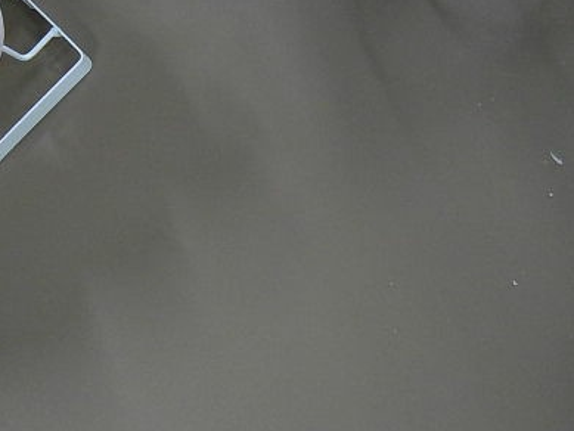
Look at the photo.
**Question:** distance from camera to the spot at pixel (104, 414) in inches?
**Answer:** 15.2 inches

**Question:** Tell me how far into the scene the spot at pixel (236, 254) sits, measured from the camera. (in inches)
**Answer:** 15.4 inches

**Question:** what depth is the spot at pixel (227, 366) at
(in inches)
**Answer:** 15.1 inches

